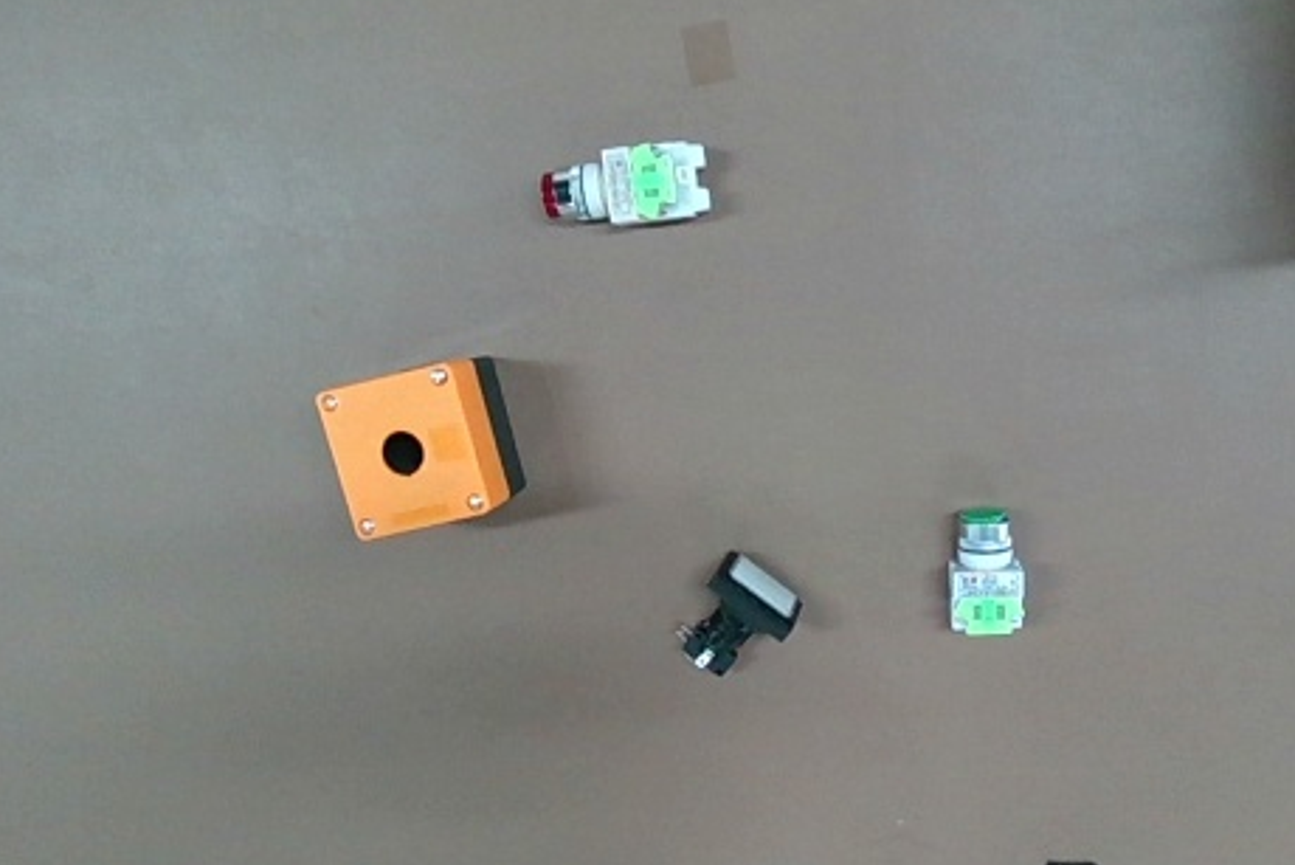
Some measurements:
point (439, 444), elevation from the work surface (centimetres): 6
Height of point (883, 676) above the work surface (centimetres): 0
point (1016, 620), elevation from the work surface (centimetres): 3
